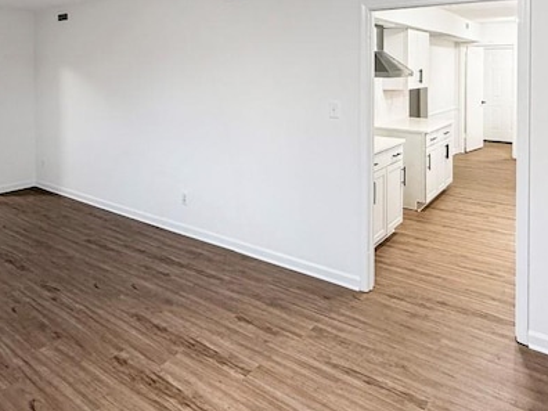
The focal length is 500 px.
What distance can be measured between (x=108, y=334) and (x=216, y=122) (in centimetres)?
209

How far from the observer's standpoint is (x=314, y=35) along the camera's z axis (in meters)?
3.61

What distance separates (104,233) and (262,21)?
8.38 feet

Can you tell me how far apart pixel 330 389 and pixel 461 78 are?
28.1 feet

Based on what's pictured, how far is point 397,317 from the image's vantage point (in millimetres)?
3344

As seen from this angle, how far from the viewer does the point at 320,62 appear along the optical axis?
3.63 m

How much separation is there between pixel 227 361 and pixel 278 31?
2.43 metres

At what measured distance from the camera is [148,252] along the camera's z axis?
440cm

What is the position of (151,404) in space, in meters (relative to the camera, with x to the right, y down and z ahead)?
(-0.58, 0.93, 2.42)

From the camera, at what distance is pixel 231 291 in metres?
3.68

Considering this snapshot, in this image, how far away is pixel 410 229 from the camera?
5147 mm

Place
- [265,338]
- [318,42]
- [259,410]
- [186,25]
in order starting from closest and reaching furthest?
[259,410] → [265,338] → [318,42] → [186,25]

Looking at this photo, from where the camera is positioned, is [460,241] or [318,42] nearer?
[318,42]

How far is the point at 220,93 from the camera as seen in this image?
4302 millimetres

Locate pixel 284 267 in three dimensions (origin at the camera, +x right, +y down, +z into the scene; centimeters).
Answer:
(8, 49, 412)

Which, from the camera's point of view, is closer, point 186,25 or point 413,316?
point 413,316

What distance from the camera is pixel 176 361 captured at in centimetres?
278

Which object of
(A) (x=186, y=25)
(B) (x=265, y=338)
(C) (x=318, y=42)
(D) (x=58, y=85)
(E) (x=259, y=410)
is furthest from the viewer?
(D) (x=58, y=85)

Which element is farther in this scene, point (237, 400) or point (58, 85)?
point (58, 85)

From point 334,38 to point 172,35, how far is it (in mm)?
1783

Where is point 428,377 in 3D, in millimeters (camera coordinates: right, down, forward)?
(785, 872, 2723)

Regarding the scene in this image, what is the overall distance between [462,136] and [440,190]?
3.98 m

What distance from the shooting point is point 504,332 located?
3185 mm
